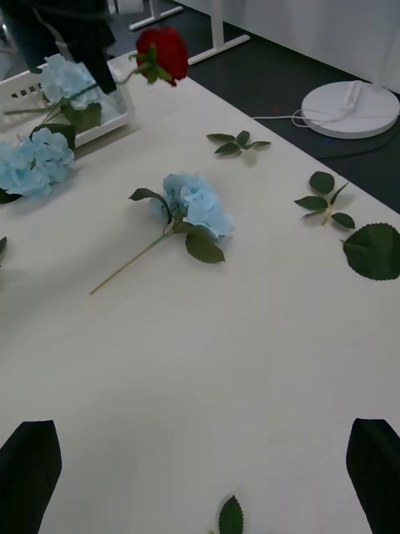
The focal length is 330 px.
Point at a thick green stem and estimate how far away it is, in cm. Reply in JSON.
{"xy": [158, 239], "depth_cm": 60.4}
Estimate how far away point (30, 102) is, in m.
0.888
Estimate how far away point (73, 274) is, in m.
0.587
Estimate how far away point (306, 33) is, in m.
2.262
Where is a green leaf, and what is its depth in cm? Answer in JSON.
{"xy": [378, 251], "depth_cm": 50.3}
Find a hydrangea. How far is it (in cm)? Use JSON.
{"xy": [35, 165], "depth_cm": 68.9}
